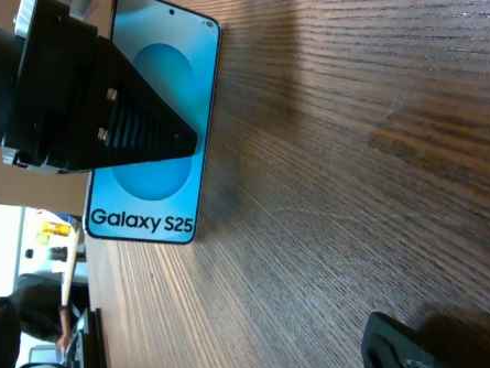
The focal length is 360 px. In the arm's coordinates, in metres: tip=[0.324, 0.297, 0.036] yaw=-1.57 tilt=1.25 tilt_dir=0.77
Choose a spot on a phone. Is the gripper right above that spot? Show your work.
Phone: pixel (143, 198)
Where the gripper would land: (337, 327)
Gap right in the picture ≈ -0.106 m
Gap up in the picture ≈ 0.070 m
Picture right, in the arm's axes = (cos(yaw), sin(yaw)) = (cos(-1.57), sin(-1.57)) = (0.001, -1.000)
Picture up, in the arm's axes = (-sin(yaw), cos(yaw)) = (1.000, 0.001)
Move = gap right × picture right + gap up × picture up = -0.106 × (0.001, -1.000) + 0.070 × (1.000, 0.001) = (0.070, 0.106) m
Goal = tip + move = (0.324, 0.297) + (0.070, 0.106) = (0.394, 0.403) m
Length of the move = √(0.070² + 0.106²) = 0.127 m
Lined up (within 0.02 m)? 0.127 ≥ 0.02, so no
